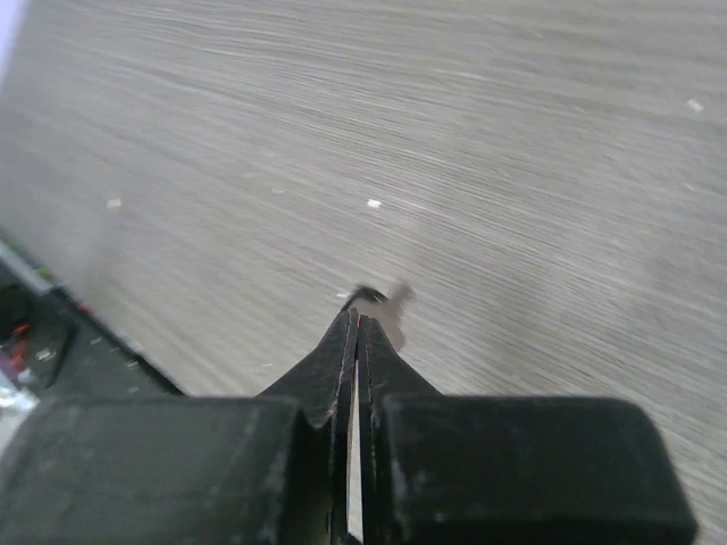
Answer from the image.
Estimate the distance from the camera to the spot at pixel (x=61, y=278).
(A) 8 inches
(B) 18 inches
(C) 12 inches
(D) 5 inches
B
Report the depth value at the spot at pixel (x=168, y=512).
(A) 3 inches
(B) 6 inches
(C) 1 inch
C
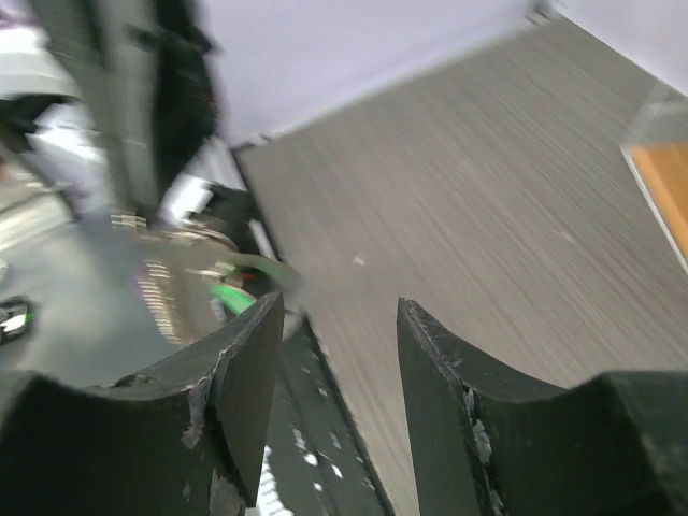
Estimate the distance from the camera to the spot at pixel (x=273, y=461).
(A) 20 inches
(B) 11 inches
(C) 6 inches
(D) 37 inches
A
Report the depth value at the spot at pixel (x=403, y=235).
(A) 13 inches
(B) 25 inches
B
